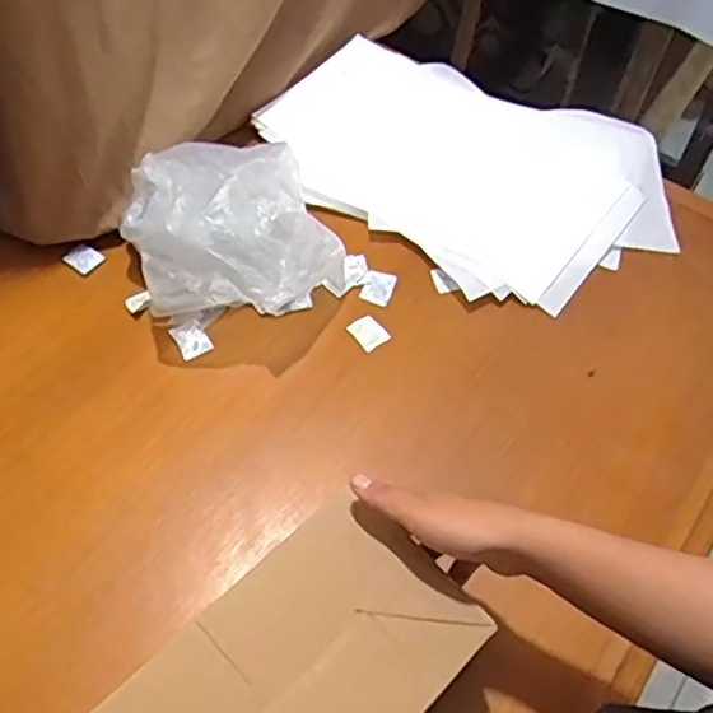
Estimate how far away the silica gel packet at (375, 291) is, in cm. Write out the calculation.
Edges: (383, 272), (372, 304)
Real span ≈ 3.5 cm
Span in pixels = √((383 - 372)² + (304 - 272)²) = 34 px
Focal length ≈ 750 px
Depth = focal length · real span / span in pixels = 750 · 3.5 / 34 = 77.2 cm
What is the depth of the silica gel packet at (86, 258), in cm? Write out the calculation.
Edges: (73, 270), (94, 248)
Real span ≈ 3.2 cm
Span in pixels = √((94 - 73)² + (270 - 248)²) = 30 px
Depth = focal length · real span / span in pixels = 750 · 3.2 / 30 = 80.0 cm
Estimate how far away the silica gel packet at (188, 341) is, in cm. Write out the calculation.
Edges: (182, 324), (200, 356)
Real span ≈ 3.5 cm
Span in pixels = √((200 - 182)² + (356 - 324)²) = 37 px
Depth = focal length · real span / span in pixels = 750 · 3.5 / 37 = 70.9 cm
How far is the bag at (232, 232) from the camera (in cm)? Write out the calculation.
Edges: (120, 235), (337, 235)
Real span ≈ 20.8 cm
Span in pixels = 337 - 120 = 217 px
Depth = focal length · real span / span in pixels = 750 · 20.8 / 217 = 71.9 cm
